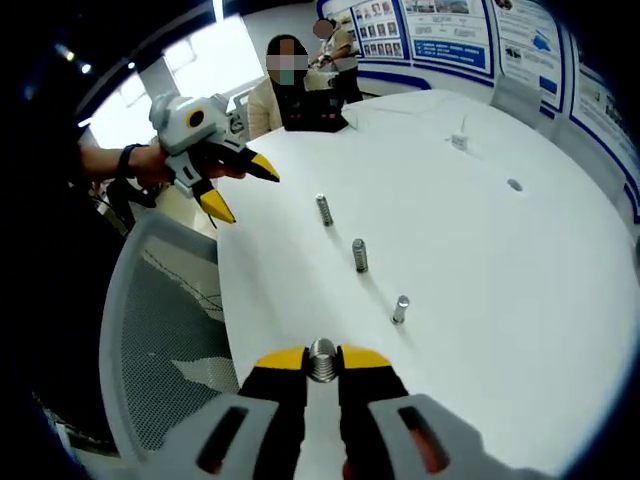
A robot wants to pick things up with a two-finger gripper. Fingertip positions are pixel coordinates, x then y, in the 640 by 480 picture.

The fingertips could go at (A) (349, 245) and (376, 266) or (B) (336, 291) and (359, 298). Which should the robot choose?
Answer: A

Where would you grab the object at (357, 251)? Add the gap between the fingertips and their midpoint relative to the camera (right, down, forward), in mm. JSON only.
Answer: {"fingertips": [[349, 269], [370, 246]], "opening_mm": 40, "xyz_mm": [44, 12, 253]}

